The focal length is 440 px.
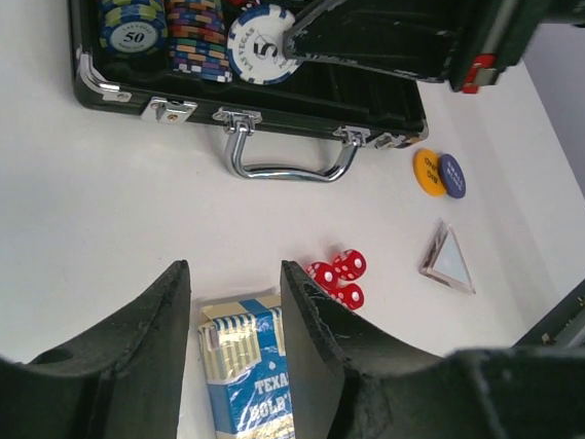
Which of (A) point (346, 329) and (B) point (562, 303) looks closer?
(A) point (346, 329)

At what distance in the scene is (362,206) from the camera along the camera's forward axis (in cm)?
37.6

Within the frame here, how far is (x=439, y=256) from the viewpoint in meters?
0.415

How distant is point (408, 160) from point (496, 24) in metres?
0.249

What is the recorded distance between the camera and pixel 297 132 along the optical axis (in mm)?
331

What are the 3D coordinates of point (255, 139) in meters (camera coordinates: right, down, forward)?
(-0.028, -0.059, 0.322)

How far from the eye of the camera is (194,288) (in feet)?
0.853

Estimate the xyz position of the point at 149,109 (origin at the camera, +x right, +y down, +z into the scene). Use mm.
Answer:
(-82, -63, 246)

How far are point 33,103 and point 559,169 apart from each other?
0.678m

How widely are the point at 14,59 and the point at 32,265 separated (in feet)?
0.384

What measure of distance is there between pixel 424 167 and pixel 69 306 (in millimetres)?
346

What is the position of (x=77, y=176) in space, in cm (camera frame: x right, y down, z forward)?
(-11.9, -2.4, 23.3)

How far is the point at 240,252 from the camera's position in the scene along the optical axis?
0.288 metres

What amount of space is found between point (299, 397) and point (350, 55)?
17.8 cm

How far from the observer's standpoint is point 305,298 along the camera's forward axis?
10.7 centimetres

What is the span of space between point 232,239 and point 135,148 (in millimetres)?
84

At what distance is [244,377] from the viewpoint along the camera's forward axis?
24.0cm

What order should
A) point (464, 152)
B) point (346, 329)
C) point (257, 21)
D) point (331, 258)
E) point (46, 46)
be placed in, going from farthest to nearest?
1. point (464, 152)
2. point (331, 258)
3. point (46, 46)
4. point (257, 21)
5. point (346, 329)

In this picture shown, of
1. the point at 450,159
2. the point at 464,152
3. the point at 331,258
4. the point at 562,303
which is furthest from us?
the point at 562,303

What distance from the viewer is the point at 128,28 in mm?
238

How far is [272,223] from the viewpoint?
31.1cm

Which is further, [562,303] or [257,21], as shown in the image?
[562,303]
